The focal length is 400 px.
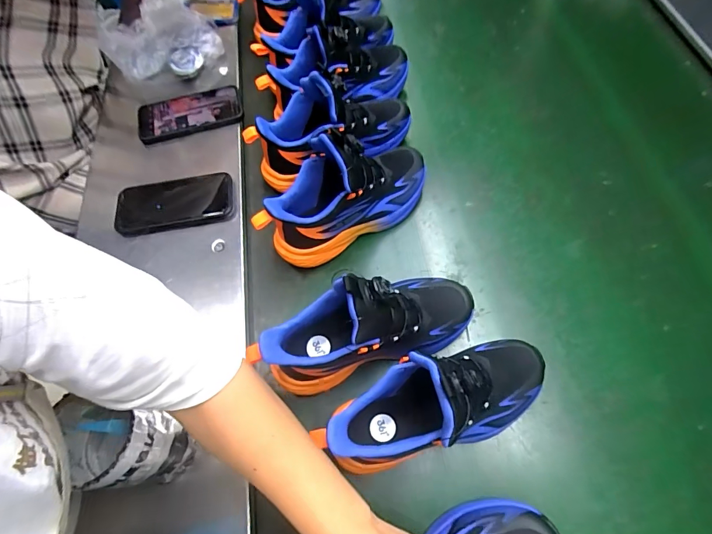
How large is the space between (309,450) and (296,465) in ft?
0.052

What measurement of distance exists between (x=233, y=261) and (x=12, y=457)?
0.354 meters

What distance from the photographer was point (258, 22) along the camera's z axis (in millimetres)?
740

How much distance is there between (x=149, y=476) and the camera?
374 mm

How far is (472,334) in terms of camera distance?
0.486 m

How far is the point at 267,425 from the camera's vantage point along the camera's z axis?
295mm

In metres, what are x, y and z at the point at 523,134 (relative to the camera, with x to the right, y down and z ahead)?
(0.268, -0.211, 0.626)

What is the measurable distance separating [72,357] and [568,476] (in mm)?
461

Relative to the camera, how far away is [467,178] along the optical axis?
59.8cm

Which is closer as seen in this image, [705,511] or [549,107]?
[705,511]

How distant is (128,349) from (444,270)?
38.2 centimetres

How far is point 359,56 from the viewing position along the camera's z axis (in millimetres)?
626

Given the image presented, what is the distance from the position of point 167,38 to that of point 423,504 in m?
0.870

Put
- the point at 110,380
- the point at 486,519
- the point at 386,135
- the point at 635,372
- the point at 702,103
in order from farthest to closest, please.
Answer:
the point at 702,103
the point at 386,135
the point at 635,372
the point at 486,519
the point at 110,380

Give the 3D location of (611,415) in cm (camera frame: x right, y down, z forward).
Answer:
(28.5, 16.5, 43.2)

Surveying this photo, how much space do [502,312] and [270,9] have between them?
0.647 metres

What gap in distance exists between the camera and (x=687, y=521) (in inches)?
15.07

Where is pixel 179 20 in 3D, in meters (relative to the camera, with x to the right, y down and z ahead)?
(-0.319, -0.447, 0.727)

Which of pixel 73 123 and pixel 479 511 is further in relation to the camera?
pixel 73 123

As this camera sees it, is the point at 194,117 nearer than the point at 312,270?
No

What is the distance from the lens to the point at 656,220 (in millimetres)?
543

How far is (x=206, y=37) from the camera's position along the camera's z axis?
0.721m

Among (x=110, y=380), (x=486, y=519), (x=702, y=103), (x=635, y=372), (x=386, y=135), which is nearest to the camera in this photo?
(x=110, y=380)
